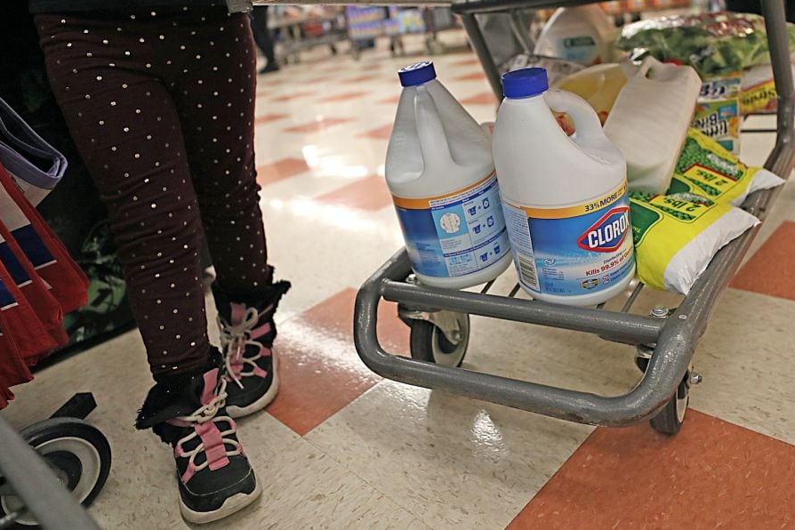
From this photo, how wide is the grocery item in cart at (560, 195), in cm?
about 15cm
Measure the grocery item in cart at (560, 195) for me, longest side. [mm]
about 282mm
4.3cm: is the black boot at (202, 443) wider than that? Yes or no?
yes
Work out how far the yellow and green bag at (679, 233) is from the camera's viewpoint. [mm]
about 956mm
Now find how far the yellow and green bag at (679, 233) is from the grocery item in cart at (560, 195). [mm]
about 184mm
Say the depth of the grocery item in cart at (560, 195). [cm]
about 87cm
